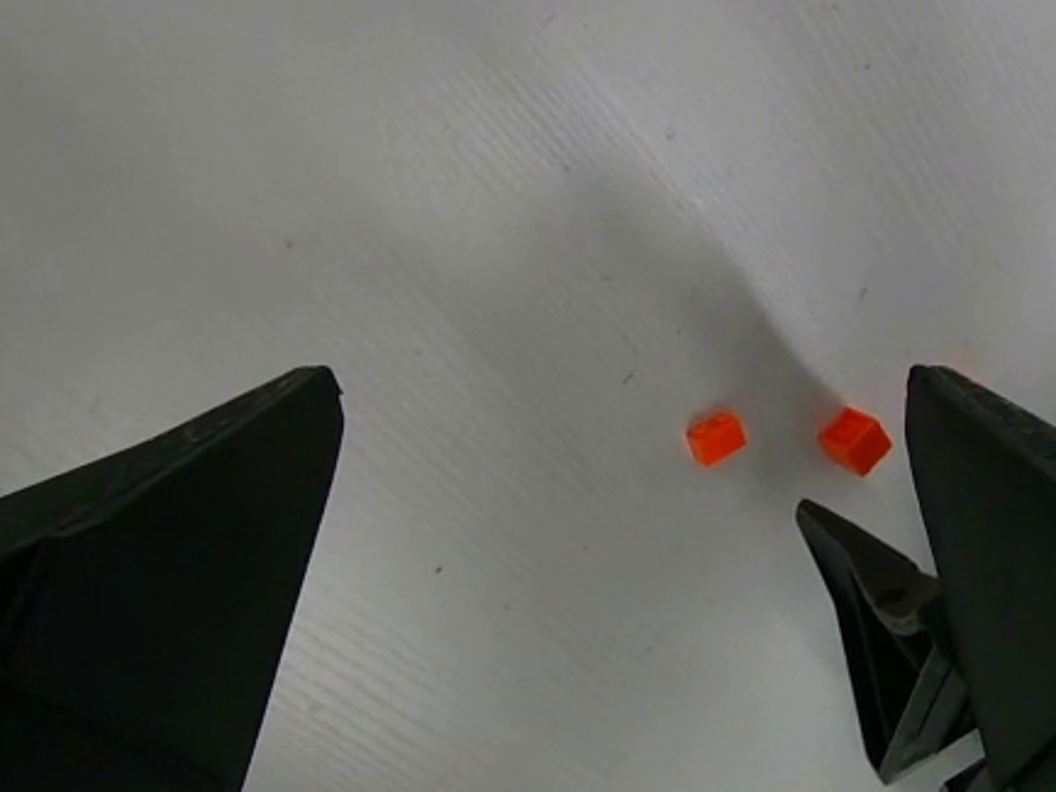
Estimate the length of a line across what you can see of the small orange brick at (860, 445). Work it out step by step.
True size ≈ 2.0 cm
Edges: (834, 419), (877, 462)
Size in the image = √((877 − 834)² + (462 − 419)²) = 61 px
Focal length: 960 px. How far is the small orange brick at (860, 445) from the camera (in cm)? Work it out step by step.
Distance = focal length × true size / size in the image = 960 × 2.0 / 61 = 31.5 cm
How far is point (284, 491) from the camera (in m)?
0.130
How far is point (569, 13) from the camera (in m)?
0.262
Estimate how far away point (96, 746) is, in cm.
8.7
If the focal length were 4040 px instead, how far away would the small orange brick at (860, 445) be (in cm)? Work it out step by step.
Distance = focal length × true size / size in the image = 4040 × 2.0 / 61 = 132.5 cm
